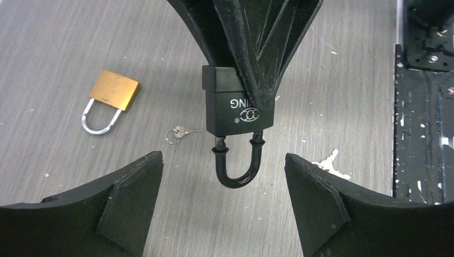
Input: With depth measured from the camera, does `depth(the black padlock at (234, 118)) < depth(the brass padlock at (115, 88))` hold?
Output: Yes
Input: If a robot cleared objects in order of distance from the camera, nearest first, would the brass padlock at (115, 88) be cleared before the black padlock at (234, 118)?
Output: No
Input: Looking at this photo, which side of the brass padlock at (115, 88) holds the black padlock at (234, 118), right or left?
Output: Right
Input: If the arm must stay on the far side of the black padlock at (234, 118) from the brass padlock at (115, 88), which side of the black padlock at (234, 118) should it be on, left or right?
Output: Right
